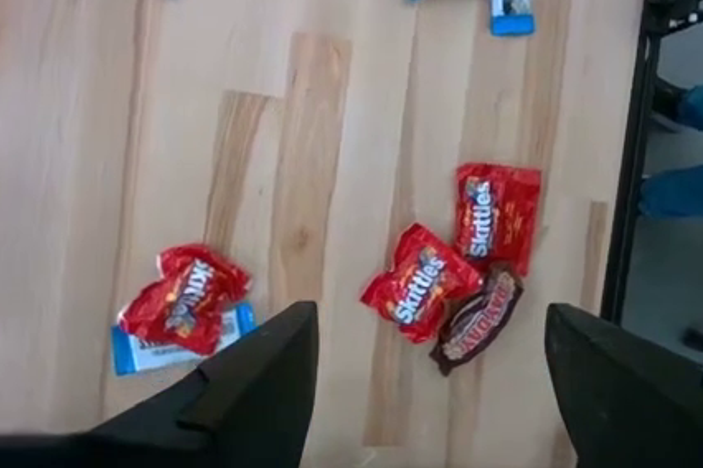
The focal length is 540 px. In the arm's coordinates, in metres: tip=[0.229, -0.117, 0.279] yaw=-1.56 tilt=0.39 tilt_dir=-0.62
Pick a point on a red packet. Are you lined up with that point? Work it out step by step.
Red packet: at (431, 279)
Where the gripper would land: (309, 245)
Error right in the picture ≈ 0.084 m
Error up in the picture ≈ -0.025 m
Picture right, in the arm's axes = (cos(yaw), sin(yaw)) = (cos(-1.56), sin(-1.56)) = (0.011, -1.000)
Picture up, in the arm's axes = (-sin(yaw), cos(yaw)) = (1.000, 0.011)
Move = error right × picture right + error up × picture up = 0.084 × (0.011, -1.000) + (-0.025) × (1.000, 0.011) = (-0.024, -0.084) m
New position = tip + move = (0.229, -0.117) + (-0.024, -0.084) = (0.205, -0.201) m
Length of the move = √((-0.024)² + (-0.084)²) = 0.087 m
Lined up (within 0.02 m)? 0.087 ≥ 0.02, so no
